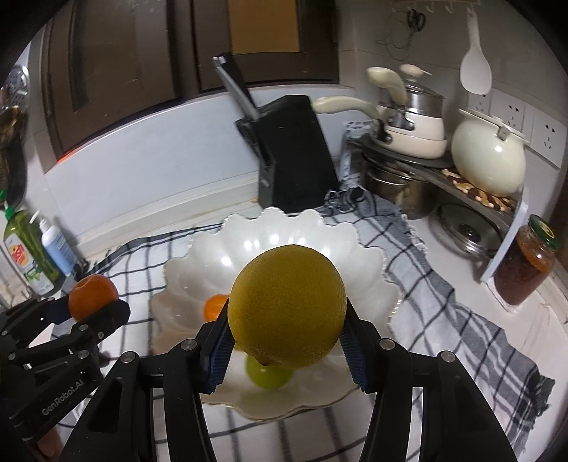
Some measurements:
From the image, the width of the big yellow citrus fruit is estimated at 51 mm.
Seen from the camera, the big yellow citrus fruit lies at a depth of 80 mm.
